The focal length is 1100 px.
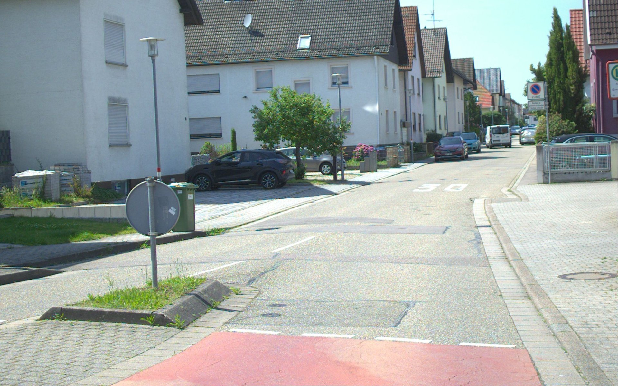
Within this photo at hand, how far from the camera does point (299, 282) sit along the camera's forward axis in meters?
14.0

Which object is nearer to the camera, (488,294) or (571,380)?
(571,380)

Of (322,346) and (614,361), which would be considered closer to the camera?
(614,361)

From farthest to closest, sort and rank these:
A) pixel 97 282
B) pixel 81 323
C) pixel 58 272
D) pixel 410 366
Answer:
pixel 58 272, pixel 97 282, pixel 81 323, pixel 410 366

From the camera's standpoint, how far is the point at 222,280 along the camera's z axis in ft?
46.9

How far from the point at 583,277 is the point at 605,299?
1.91 meters

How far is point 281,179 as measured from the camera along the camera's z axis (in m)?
41.0

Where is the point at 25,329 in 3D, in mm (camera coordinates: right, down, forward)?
(-2729, 1357, 10703)

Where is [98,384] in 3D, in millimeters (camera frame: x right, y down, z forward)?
(-1513, 1403, 7982)

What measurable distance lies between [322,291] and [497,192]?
22646mm

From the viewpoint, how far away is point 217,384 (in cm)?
803

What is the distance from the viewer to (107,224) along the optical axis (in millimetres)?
26285

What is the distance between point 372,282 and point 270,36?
5742 cm

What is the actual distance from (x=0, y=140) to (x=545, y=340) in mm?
27861

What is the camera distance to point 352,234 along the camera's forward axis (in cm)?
2122

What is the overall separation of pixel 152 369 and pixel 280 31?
63.0 m

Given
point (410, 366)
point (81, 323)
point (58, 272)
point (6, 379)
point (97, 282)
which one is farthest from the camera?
point (58, 272)

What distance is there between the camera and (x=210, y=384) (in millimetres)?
7989

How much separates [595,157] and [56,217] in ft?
63.0

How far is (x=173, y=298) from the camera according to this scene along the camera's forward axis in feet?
37.8

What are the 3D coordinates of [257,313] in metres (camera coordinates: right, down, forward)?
(-0.52, 1.31, 11.70)

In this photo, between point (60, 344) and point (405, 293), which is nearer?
point (60, 344)

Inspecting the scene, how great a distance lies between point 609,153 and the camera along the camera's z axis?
124ft
